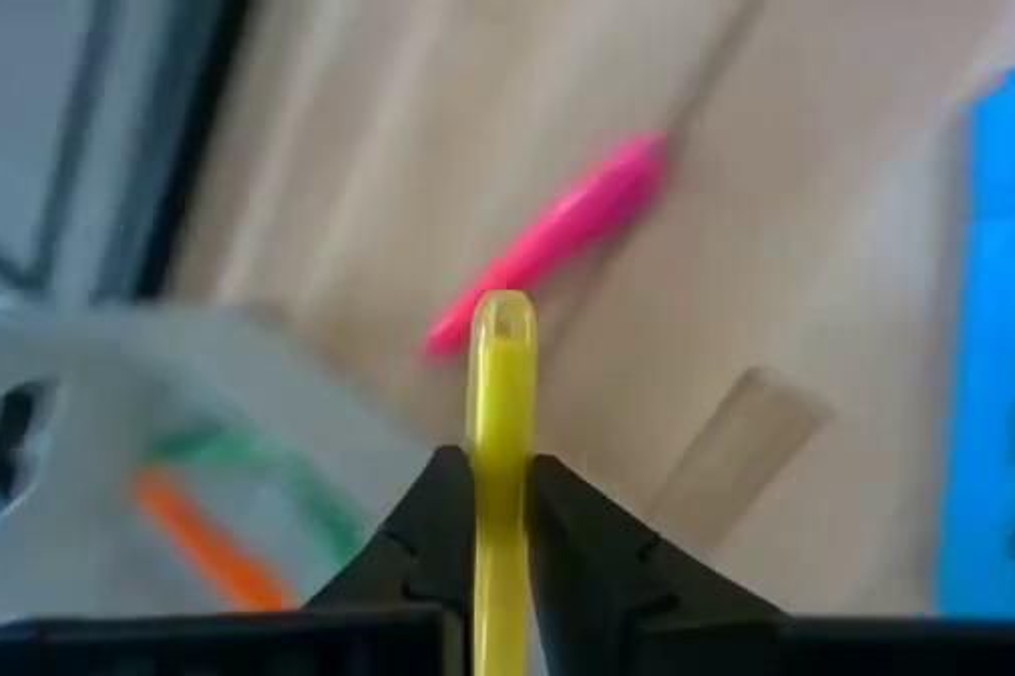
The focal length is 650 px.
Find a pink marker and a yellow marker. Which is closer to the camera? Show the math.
Pink marker: at (618, 188), depth ≈ 15.9 cm
Yellow marker: at (503, 343), depth ≈ 9.9 cm
Comparison: 9.9 < 15.9
Closer to the camera: yellow marker
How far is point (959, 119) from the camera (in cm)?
13.6
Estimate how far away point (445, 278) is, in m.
0.192
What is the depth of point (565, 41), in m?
0.166
